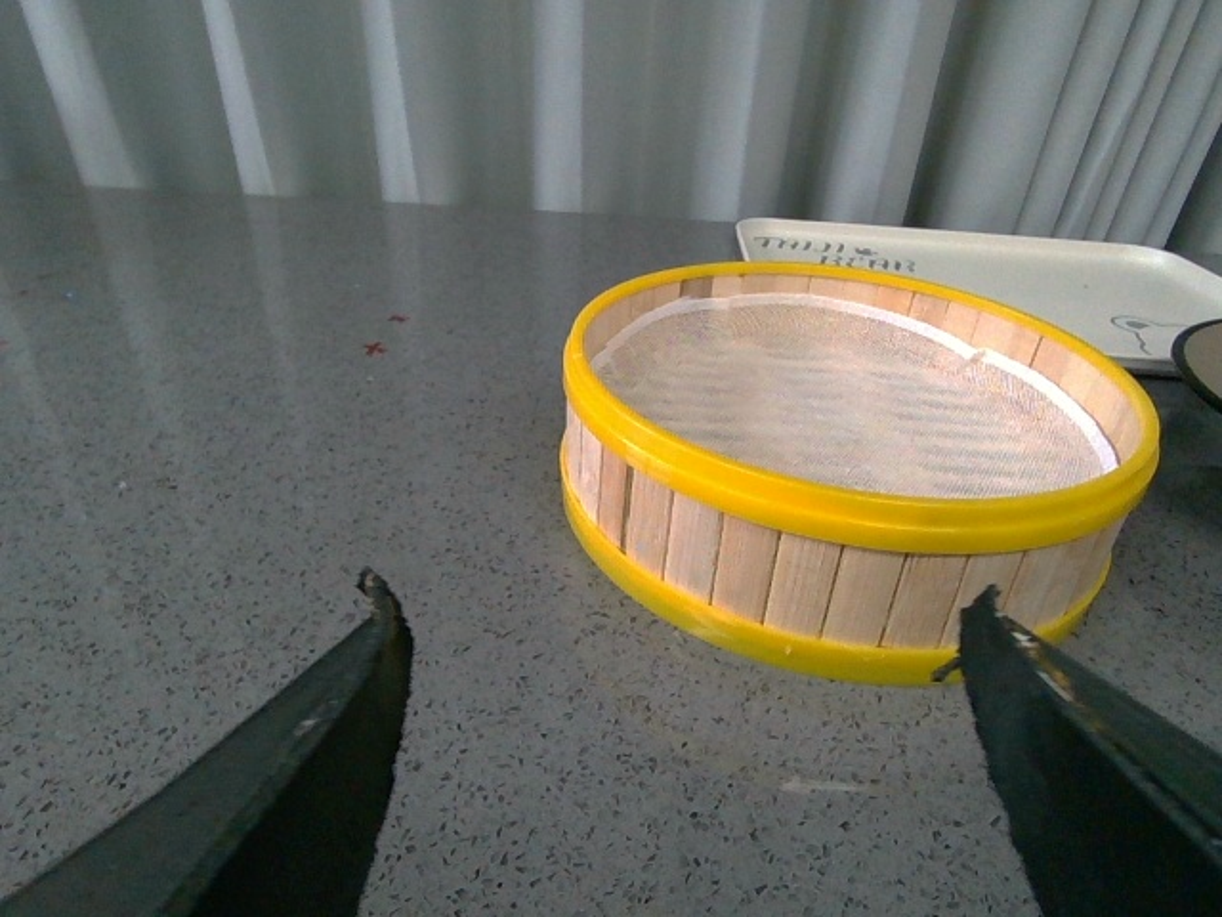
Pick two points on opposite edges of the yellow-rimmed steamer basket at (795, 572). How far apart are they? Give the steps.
Real size ~ 17.9 cm
Opposite edges: (567, 417), (1119, 528)
Size in pixels = sqrt((1119 - 567)**2 + (528 - 417)**2) = 563 px
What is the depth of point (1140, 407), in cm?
26.7
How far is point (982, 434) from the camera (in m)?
0.32
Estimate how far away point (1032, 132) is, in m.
0.66
